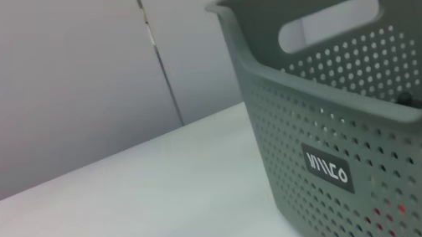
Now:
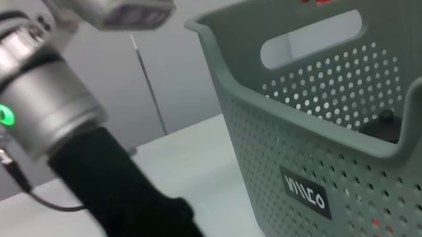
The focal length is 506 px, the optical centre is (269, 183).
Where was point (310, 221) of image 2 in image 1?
[332, 197]
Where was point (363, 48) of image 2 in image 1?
[381, 31]
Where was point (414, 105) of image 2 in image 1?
out of view
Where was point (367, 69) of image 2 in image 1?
[384, 52]
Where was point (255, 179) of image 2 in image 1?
[276, 160]
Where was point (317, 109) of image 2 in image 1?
hidden
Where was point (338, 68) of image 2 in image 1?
[356, 52]
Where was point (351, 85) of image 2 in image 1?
[368, 68]
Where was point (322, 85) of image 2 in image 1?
[340, 69]
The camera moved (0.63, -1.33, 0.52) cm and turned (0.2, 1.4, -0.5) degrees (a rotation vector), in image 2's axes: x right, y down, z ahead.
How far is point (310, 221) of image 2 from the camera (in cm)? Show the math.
Match in image 1: (332, 197)
Lens distortion: small
With the camera's turn undone = (332, 197) rotated by (-0.2, -1.4, 0.5) degrees = (319, 199)
Parallax in y = 199 − 221 = -22 px
Pixels from centre = 199 − 183 = 16 px
Depth = (focal length × move down − pixels from centre × move ahead) ÷ parallax = (506 × (-1.33) − 16 × 0.52) ÷ (-22) = (-672.98 − 8.32) ÷ (-22) = -681.3 ÷ (-22) = 31.0 cm
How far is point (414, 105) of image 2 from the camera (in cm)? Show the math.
Match in image 1: out of view, so can't triangulate
Depth ≈ 18.1 cm
